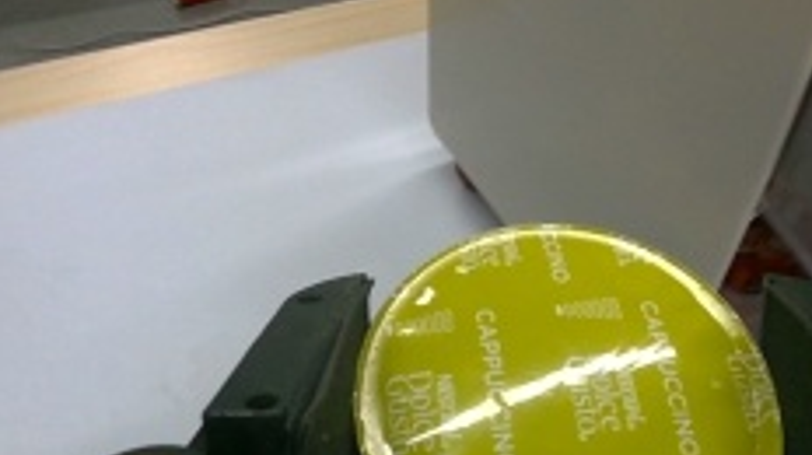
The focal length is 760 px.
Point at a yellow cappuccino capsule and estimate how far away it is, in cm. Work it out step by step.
Pixel: (568, 404)
Opposite edges: (358, 421), (778, 421)
Apparent span = 778 - 358 = 420 px
Physical span ≈ 4.9 cm
Depth = focal length × physical span / apparent span = 760 × 4.9 / 420 = 8.9 cm
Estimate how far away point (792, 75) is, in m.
0.14
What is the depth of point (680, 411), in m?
0.09
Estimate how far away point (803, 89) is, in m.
0.14
